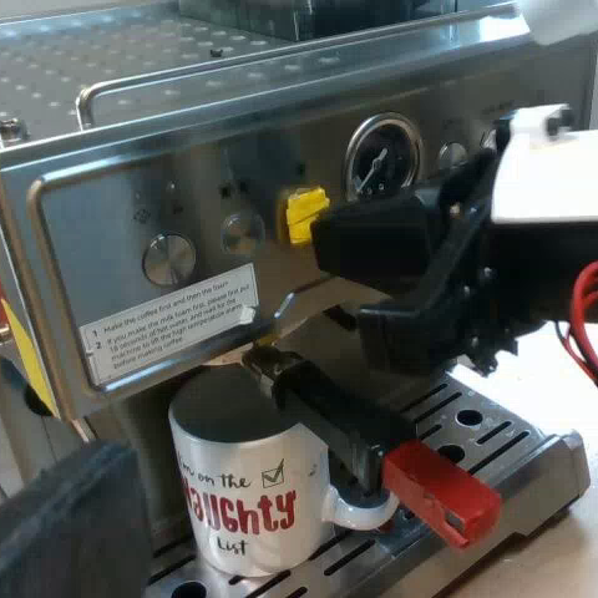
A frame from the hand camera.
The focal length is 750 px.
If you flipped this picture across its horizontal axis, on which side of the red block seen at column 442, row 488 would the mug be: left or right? left
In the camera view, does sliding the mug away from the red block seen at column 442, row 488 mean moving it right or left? left
